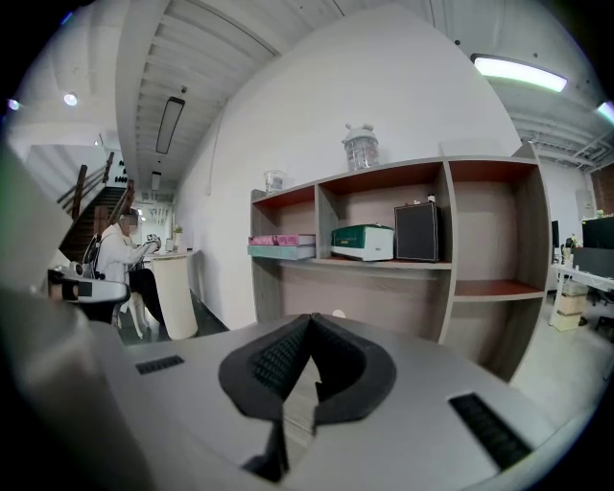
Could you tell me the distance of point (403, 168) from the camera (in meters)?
0.262

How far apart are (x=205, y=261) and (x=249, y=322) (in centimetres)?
88.2

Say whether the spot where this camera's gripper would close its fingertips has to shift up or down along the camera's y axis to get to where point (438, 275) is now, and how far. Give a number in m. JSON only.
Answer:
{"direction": "down", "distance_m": 0.034}

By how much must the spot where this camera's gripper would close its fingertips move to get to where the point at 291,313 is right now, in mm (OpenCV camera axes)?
(-72, 269, 522)

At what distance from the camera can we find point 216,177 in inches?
45.10

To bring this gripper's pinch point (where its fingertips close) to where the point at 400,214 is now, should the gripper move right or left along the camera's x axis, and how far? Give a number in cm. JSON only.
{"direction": "right", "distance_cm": 20.3}

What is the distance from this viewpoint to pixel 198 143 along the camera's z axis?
186.1 cm

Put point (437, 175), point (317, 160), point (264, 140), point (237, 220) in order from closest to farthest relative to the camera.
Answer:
point (437, 175) → point (317, 160) → point (264, 140) → point (237, 220)

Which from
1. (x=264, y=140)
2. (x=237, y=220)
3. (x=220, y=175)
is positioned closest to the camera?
(x=264, y=140)

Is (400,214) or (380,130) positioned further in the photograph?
(380,130)

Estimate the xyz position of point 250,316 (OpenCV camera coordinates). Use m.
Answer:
(-0.365, 0.468, 0.830)

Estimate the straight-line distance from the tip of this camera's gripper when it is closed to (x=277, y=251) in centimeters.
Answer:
30.9

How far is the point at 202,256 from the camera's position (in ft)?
4.459

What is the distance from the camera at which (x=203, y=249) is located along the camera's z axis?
133.6 cm

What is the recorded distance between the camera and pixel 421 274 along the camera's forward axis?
340 millimetres

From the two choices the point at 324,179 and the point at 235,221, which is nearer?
the point at 324,179

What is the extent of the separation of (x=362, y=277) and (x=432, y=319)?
0.252 metres

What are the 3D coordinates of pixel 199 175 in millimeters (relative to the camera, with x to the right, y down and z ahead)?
(-1442, -890, 1551)

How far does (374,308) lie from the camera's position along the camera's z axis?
1.376 feet

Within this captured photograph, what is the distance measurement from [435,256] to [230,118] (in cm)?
183.0

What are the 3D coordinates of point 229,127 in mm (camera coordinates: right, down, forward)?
(-746, -1106, 1060)

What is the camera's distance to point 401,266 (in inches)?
10.51

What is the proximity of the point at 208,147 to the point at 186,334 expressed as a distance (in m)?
2.073

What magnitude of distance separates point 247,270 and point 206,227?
0.848 m

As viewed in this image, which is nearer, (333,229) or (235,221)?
(333,229)

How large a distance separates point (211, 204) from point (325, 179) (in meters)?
1.274

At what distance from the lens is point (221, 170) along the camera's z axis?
1.083 m
